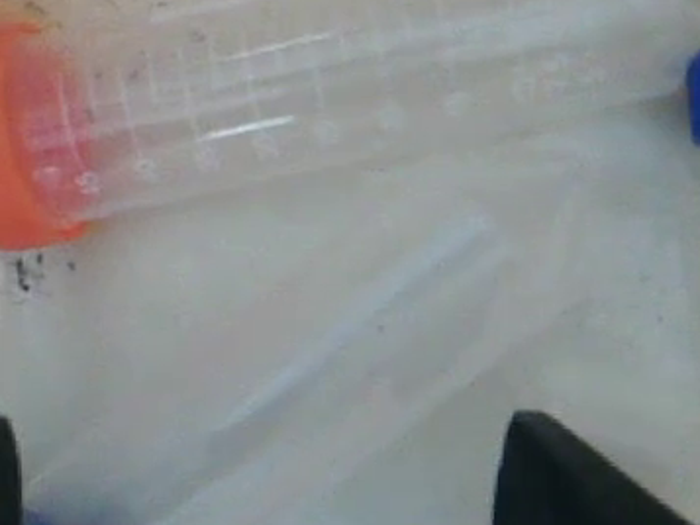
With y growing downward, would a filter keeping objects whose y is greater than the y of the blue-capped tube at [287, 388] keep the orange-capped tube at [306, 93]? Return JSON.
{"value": "no"}
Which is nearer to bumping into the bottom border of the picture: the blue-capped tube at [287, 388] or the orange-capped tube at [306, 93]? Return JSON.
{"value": "the blue-capped tube"}
